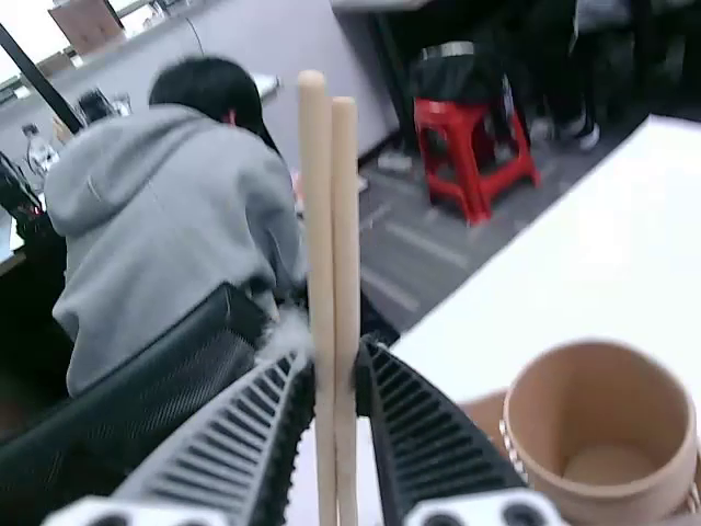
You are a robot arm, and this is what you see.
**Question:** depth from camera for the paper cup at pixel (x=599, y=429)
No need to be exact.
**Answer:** 28 cm

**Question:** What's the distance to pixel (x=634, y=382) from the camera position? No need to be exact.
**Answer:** 24 cm

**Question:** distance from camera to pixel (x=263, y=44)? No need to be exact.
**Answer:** 202 cm

